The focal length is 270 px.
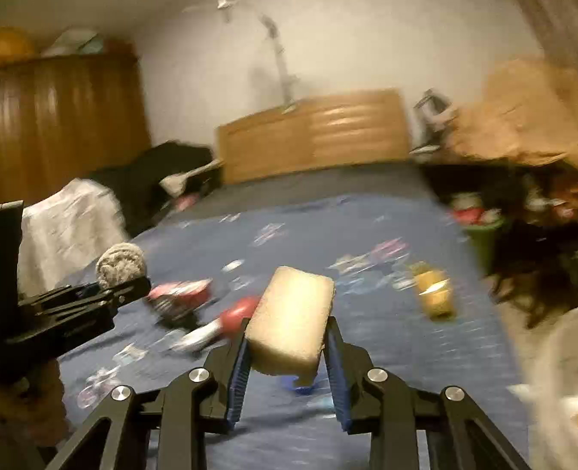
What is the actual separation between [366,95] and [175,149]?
5.439 ft

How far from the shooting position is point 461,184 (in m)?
1.14

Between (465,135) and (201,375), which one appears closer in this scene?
(201,375)

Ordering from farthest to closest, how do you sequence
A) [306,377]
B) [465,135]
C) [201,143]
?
[201,143] > [465,135] > [306,377]

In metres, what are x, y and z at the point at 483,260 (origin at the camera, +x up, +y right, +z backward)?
(-0.104, 0.970, -1.047)

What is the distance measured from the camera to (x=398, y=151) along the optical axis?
5.522ft

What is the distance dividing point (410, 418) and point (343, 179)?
1416mm

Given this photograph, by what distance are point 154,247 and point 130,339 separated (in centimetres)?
65.9

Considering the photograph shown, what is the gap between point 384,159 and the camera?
1.73 m

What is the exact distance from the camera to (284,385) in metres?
0.26

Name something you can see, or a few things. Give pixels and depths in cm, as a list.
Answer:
- sponge block (293, 326): 10.9 cm

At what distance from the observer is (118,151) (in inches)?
78.17

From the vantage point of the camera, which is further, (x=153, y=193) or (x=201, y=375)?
(x=153, y=193)

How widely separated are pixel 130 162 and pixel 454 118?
105.72 inches

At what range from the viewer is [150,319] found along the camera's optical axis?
453mm

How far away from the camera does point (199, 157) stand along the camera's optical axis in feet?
7.01

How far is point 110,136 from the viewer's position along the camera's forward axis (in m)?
1.88

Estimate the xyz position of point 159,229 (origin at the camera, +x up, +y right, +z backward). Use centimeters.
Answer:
(3.7, -68.4, -128.4)
